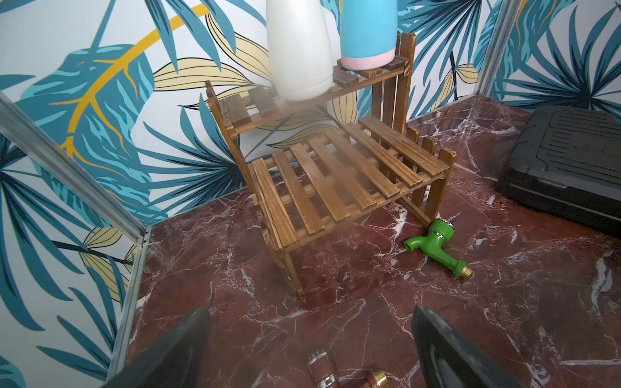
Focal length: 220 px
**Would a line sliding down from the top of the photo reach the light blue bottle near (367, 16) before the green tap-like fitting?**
Yes.

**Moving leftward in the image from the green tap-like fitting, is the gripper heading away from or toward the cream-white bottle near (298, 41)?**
Toward.

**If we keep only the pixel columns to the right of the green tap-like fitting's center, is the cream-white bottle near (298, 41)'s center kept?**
No.

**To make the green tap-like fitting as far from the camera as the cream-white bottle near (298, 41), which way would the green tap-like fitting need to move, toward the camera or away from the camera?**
Toward the camera.

